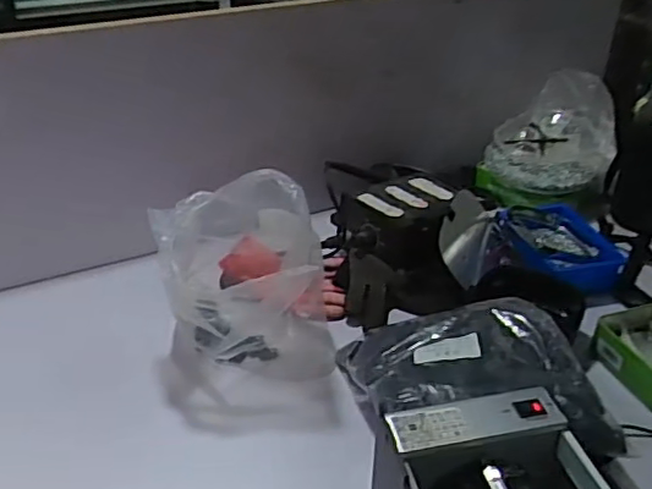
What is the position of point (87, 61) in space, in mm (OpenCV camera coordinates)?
(-258, -197, 734)

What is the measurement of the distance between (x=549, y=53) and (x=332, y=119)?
0.33 metres

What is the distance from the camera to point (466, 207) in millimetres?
802

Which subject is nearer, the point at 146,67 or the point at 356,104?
the point at 146,67

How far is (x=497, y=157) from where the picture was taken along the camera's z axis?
36.67 inches

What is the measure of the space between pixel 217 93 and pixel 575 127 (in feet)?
1.66

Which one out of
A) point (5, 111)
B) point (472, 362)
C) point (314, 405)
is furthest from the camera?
point (5, 111)

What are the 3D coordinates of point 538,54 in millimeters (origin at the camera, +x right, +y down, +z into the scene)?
(295, -263, 942)

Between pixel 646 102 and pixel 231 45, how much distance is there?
525 mm

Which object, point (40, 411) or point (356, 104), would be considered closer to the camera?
point (40, 411)

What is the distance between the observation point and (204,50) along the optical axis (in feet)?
2.54

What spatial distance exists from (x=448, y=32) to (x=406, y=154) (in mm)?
168

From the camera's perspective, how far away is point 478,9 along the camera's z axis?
0.88 metres

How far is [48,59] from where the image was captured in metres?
0.72

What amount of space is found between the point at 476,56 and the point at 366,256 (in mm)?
322

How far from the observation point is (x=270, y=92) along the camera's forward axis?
83.2 centimetres

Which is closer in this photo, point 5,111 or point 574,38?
point 5,111

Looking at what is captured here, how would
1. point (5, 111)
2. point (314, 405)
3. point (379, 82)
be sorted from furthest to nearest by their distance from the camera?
point (379, 82)
point (5, 111)
point (314, 405)

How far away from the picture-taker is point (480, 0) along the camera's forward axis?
2.857 feet

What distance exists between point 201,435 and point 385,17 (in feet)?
1.79

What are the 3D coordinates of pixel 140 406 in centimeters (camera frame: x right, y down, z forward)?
(-18.8, 16.4, 68.6)

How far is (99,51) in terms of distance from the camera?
73.3 cm

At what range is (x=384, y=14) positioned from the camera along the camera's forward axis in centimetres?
85.1
